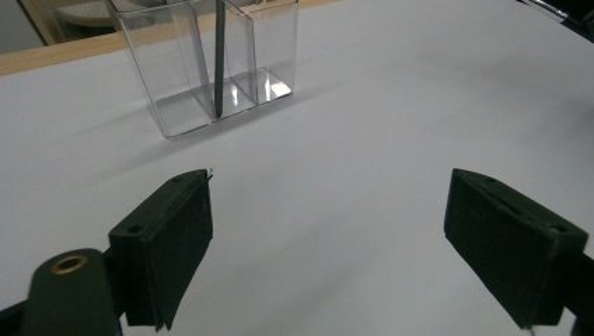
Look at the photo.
In this picture, how far from the camera is the point at (338, 238)? Answer in centimeters. A rough figure will do.
20 cm

The point at (248, 319) and the point at (77, 20): how much farther off is the second one? Answer in centimeters. A rough figure will do.
132 cm

Which one's nearer, the point at (244, 286) or the point at (374, 65)?
the point at (244, 286)

The point at (510, 56) is less than 89 cm from camera, true?
yes

